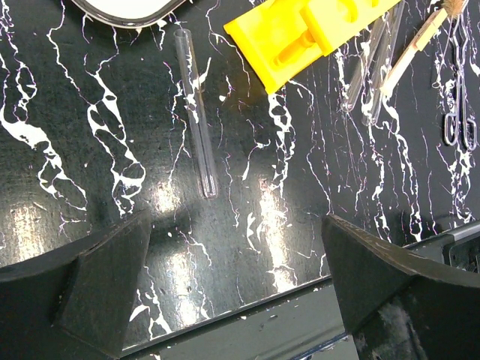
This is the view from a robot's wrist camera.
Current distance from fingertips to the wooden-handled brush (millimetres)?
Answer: 420
